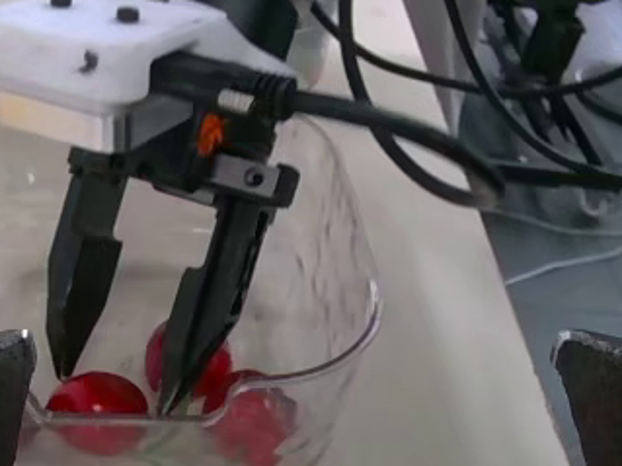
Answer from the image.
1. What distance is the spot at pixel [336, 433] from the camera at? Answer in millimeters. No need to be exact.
approx. 276 mm
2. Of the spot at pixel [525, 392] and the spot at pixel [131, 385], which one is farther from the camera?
the spot at pixel [525, 392]
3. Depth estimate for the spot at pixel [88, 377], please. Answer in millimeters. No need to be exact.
approx. 241 mm
